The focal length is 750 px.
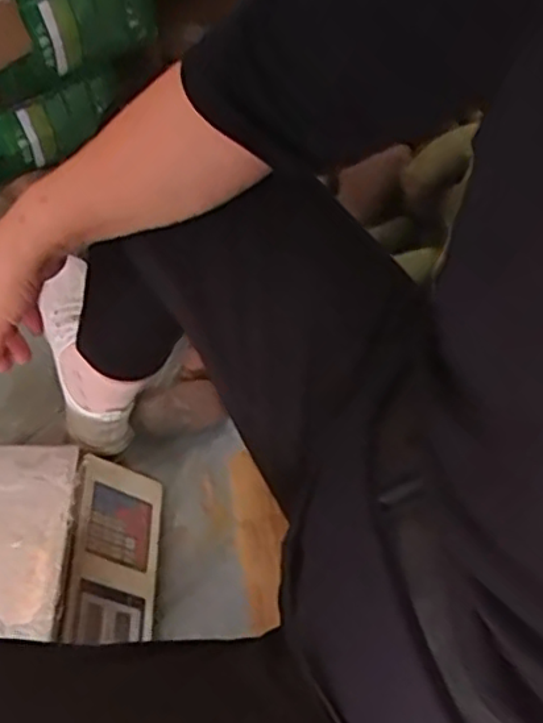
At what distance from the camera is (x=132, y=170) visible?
0.457m

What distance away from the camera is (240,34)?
403 mm

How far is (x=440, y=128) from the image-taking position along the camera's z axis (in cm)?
37.3

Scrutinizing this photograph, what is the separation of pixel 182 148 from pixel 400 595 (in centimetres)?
28.0

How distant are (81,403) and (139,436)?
0.089 meters

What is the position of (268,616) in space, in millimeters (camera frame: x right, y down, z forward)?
(-2, 190, 548)

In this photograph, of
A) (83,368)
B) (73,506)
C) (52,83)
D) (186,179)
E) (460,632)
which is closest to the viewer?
(460,632)

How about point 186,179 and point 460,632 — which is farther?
point 186,179

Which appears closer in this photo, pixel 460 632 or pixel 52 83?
pixel 460 632

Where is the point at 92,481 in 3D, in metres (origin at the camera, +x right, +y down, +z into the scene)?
(-0.179, 0.120, 0.735)

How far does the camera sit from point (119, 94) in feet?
3.887

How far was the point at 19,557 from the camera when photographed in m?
0.659

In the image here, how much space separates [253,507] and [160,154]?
0.889 ft

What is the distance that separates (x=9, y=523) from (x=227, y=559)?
23.9 centimetres

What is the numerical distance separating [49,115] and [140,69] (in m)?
0.183

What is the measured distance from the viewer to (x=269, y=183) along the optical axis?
0.469m

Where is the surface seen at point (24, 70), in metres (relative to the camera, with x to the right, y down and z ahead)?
(-0.323, -0.379, 0.985)

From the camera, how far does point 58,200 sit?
1.542ft

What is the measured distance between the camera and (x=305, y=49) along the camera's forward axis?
38.4 centimetres

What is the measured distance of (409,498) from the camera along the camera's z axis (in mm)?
340

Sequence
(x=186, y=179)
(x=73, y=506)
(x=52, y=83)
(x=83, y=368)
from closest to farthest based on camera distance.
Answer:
(x=186, y=179)
(x=73, y=506)
(x=83, y=368)
(x=52, y=83)

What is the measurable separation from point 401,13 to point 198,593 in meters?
0.583

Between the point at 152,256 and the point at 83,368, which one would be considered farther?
the point at 83,368
